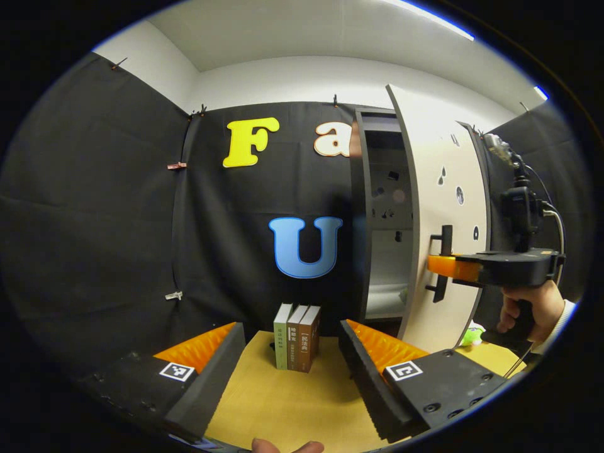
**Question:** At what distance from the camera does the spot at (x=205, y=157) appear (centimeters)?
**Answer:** 93.7 cm

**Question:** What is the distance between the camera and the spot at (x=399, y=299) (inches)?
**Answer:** 22.2 in

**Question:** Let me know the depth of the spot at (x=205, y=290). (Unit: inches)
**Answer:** 34.5 in

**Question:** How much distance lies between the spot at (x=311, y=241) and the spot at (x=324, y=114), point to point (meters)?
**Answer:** 0.786 m

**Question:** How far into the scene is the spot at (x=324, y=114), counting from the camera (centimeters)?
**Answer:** 94.9 cm

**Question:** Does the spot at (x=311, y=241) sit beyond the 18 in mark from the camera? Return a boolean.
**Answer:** true

